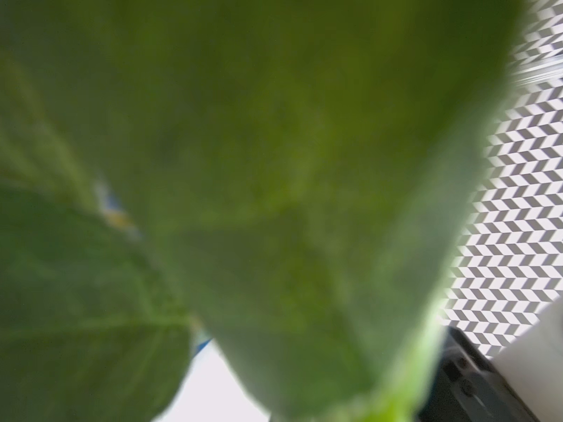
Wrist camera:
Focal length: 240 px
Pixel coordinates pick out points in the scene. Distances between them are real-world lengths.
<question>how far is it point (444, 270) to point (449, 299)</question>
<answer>75.1 cm</answer>
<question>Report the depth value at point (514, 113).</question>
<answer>57.6 cm</answer>
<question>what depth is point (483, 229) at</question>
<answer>59.8 cm</answer>
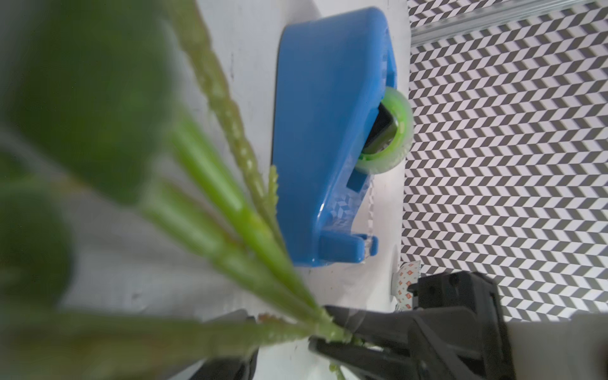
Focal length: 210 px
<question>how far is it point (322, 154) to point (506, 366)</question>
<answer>13.8 cm</answer>
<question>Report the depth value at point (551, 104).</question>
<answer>51.2 cm</answer>
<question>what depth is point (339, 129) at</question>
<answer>9.2 cm</answer>
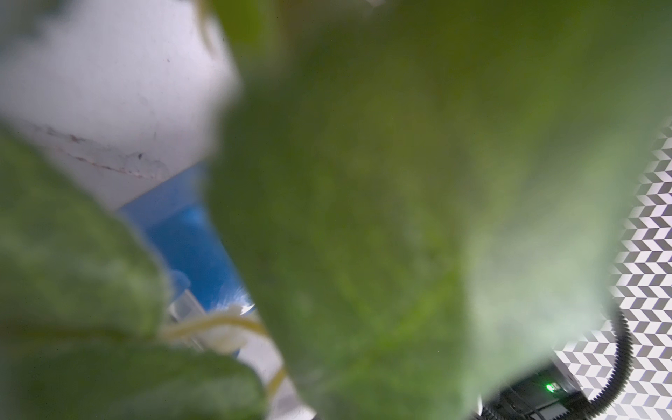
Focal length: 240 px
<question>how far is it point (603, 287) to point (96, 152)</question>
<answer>19.9 cm</answer>
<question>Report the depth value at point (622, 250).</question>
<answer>8.8 cm</answer>
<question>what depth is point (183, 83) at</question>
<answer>11.5 cm</answer>
